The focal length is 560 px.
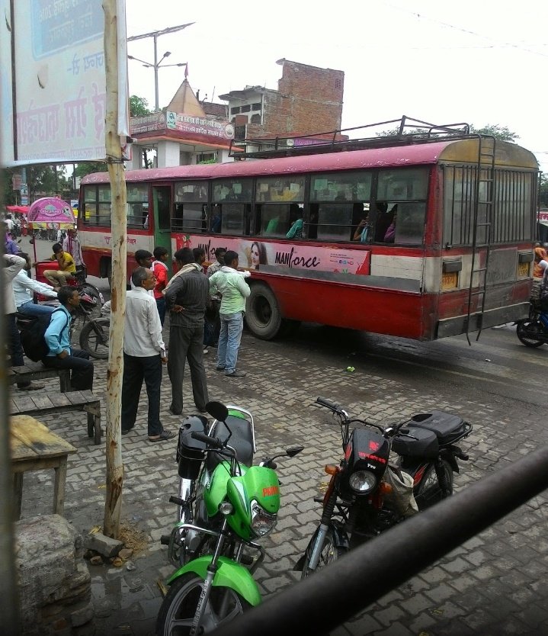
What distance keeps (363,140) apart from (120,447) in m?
6.78

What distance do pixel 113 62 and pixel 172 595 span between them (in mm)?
2732

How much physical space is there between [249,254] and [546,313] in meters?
5.03

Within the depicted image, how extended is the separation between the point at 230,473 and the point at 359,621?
1.03 meters

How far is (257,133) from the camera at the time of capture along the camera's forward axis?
38.2 metres

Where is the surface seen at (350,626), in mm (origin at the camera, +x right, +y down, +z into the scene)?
(384, 1551, 2838)

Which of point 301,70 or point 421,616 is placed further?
point 301,70

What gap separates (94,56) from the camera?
317cm

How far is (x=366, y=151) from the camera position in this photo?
794 cm

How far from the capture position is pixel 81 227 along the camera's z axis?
14320mm

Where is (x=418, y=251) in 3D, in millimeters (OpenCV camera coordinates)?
(1842, -853, 7211)

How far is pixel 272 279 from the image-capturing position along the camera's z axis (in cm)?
940

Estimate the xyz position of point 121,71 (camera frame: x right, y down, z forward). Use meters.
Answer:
(-0.84, -1.37, 3.12)

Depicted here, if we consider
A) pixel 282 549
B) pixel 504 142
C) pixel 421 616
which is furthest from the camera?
pixel 504 142

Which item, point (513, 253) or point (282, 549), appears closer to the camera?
point (282, 549)

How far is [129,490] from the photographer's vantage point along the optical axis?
14.4ft

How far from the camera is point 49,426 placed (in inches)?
224

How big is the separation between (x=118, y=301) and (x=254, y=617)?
310cm

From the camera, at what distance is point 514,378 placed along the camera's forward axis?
7609 millimetres

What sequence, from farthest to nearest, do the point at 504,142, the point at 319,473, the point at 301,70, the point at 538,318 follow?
1. the point at 301,70
2. the point at 538,318
3. the point at 504,142
4. the point at 319,473

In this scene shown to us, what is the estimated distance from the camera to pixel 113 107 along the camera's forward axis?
3158 millimetres

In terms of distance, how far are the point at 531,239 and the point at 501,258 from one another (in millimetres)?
990

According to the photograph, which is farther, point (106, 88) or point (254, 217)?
point (254, 217)
